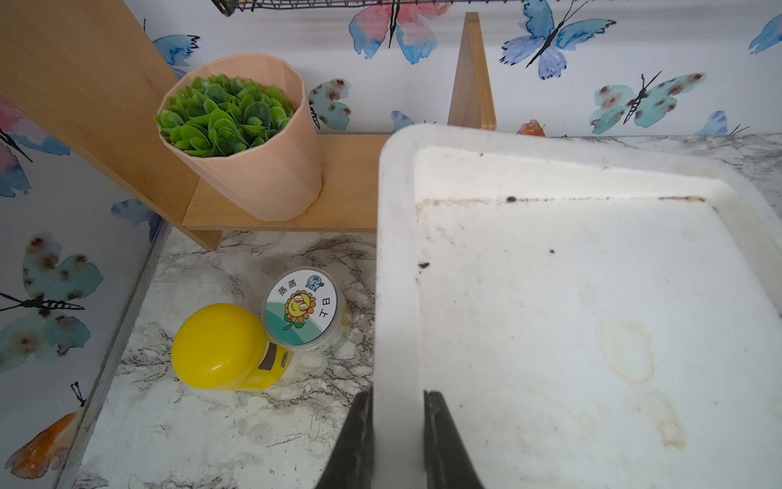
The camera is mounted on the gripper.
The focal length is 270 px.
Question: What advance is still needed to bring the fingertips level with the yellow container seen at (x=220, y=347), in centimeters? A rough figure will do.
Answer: Approx. 12 centimeters.

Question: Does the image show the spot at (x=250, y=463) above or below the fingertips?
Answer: Below.

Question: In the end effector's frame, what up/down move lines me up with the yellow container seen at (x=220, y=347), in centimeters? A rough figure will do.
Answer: 10 centimeters down.

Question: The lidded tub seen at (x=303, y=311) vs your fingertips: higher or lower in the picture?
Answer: Higher.

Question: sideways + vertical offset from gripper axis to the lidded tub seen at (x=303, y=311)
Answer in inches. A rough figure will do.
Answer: 4 inches left, 4 inches down.

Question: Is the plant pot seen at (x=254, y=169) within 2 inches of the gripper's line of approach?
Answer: Nope.

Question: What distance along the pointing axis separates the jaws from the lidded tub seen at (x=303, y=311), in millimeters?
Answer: Approx. 161 millimeters.

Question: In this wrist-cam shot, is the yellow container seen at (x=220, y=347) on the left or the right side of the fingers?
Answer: Left.

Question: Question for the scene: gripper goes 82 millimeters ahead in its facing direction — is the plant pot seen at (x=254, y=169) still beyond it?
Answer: Yep.

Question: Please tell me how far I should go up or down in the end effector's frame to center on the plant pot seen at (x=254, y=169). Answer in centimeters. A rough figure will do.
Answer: 4 centimeters up.

